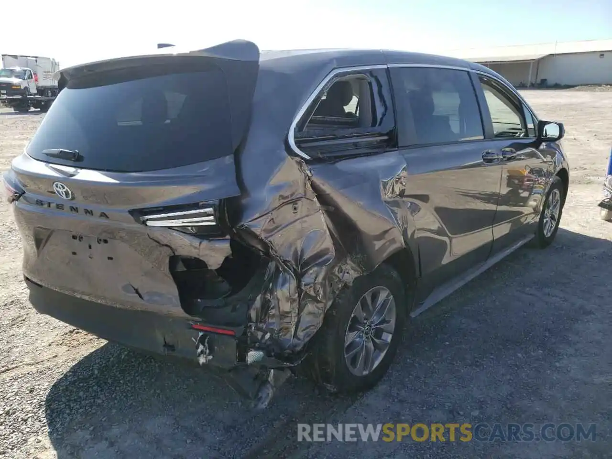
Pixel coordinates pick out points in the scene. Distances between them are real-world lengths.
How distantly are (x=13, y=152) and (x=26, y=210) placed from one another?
11.9 m

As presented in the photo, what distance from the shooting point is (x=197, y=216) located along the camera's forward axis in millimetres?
2127

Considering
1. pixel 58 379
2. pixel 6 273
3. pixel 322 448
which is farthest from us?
pixel 6 273

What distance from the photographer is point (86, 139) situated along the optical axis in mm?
2555

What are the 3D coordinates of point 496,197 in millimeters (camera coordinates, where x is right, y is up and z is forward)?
(1577, 263, 4121)

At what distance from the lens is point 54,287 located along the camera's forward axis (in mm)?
2697

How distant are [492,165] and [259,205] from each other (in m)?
2.53

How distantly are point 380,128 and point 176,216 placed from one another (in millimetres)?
1450

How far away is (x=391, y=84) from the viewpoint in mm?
3113

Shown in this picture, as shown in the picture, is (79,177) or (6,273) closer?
(79,177)

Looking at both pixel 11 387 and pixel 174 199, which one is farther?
pixel 11 387

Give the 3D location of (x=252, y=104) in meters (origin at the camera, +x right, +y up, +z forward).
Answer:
(-0.25, 0.59, 2.33)

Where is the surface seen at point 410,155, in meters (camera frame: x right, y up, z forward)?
(0.66, 0.47, 3.14)

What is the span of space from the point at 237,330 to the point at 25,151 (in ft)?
5.59

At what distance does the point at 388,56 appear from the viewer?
10.4 feet

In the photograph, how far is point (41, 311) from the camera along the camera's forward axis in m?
2.85

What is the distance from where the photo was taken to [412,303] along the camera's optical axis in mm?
3379

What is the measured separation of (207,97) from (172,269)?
0.83 m

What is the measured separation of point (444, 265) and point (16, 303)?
138 inches

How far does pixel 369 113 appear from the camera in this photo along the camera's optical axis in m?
2.99

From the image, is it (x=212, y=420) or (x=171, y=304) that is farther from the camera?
(x=212, y=420)

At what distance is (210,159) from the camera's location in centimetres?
221

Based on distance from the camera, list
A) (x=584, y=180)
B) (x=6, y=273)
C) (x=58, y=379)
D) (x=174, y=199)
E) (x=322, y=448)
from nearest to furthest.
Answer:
(x=174, y=199)
(x=322, y=448)
(x=58, y=379)
(x=6, y=273)
(x=584, y=180)
